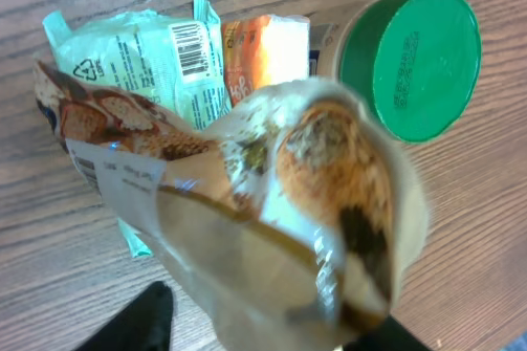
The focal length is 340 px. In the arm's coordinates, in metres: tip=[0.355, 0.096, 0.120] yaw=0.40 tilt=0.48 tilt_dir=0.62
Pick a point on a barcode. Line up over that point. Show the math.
Barcode: at (189, 33)
Where the gripper would land: (170, 174)
Gap right in the picture ~ 0.008 m
Gap up in the picture ~ 0.076 m
Picture right, in the arm's axes = (cos(yaw), sin(yaw)) = (cos(0.40), sin(0.40)) = (0.921, 0.389)
Picture up, in the arm's axes = (-sin(yaw), cos(yaw)) = (-0.389, 0.921)
Move = gap right * picture right + gap up * picture up = 0.008 * (0.921, 0.389) + 0.076 * (-0.389, 0.921) = (-0.022, 0.073) m
Target = tip + move = (0.355, 0.096) + (-0.022, 0.073) = (0.333, 0.169) m
Distance to move = sqrt((-0.022)**2 + 0.073**2) = 0.076 m
Lined up before moving (within 0.02 m)? 0.076 >= 0.02, so no
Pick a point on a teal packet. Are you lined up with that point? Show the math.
Teal packet: at (147, 52)
Where the gripper would land: (170, 174)
Gap right in the picture ~ -0.011 m
Gap up in the picture ~ 0.068 m
Picture right, in the arm's axes = (cos(yaw), sin(yaw)) = (cos(0.40), sin(0.40)) = (0.921, 0.389)
Picture up, in the arm's axes = (-sin(yaw), cos(yaw)) = (-0.389, 0.921)
Move = gap right * picture right + gap up * picture up = -0.011 * (0.921, 0.389) + 0.068 * (-0.389, 0.921) = (-0.037, 0.058) m
Target = tip + move = (0.355, 0.096) + (-0.037, 0.058) = (0.318, 0.154) m
Distance to move = sqrt((-0.037)**2 + 0.058**2) = 0.069 m
Lined up (within 0.02 m)? 0.069 >= 0.02, so no
